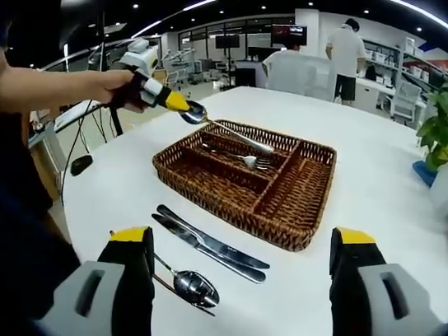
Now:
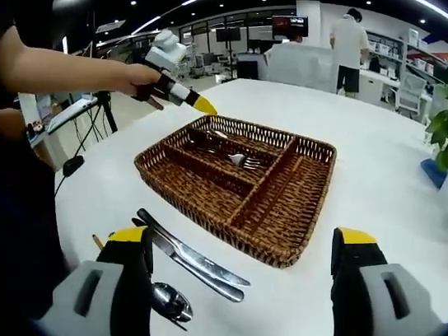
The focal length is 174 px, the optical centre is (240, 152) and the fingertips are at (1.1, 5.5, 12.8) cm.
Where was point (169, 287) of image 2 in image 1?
[194, 275]
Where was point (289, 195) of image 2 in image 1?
[297, 191]
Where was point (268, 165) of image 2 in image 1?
[278, 165]
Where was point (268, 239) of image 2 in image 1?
[284, 225]
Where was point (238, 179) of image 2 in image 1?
[254, 176]
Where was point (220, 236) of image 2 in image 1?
[240, 226]
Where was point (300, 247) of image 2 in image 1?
[313, 229]
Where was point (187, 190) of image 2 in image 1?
[205, 187]
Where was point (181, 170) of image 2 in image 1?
[197, 169]
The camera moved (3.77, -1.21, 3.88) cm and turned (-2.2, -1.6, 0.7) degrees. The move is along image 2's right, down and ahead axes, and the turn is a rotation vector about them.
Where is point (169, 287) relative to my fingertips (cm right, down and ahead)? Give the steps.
In image 1: (194, 275)
Lens distortion: too large to triangulate
Depth by eye ~ 16.1 cm
Right of the camera ~ -9.1 cm
Down from the camera ~ 17.6 cm
Offset = (right, down, depth) - fingertips = (-9.1, 17.6, 16.1) - (1.1, 5.5, 12.8) = (-10.2, 12.1, 3.3) cm
Would the fingertips close on that exact spot? no
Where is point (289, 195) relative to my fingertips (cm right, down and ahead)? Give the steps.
In image 1: (297, 191)
Lens distortion: too large to triangulate
Depth by eye ~ 28.5 cm
Right of the camera ~ 8.5 cm
Down from the camera ~ 7.4 cm
Offset = (right, down, depth) - fingertips = (8.5, 7.4, 28.5) - (1.1, 5.5, 12.8) = (7.4, 1.9, 15.7) cm
Would the fingertips close on that exact spot? no
